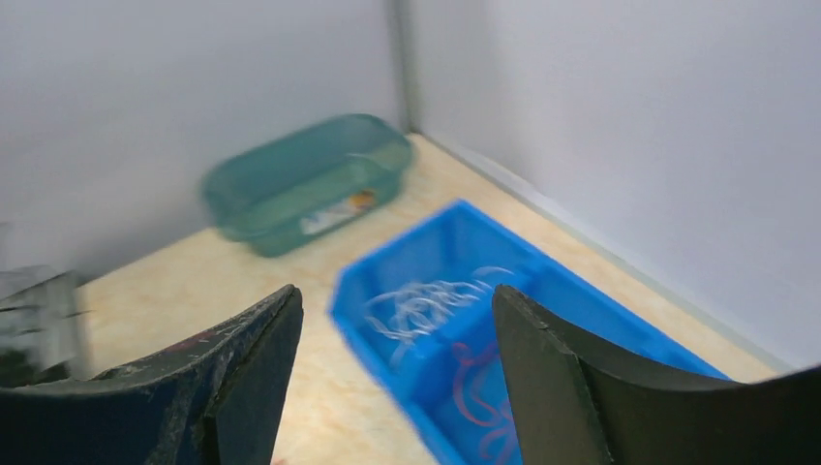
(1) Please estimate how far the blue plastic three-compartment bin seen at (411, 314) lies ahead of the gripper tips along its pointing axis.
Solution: The blue plastic three-compartment bin seen at (411, 314) lies ahead of the gripper tips, along the gripper axis, by 8.3 in.
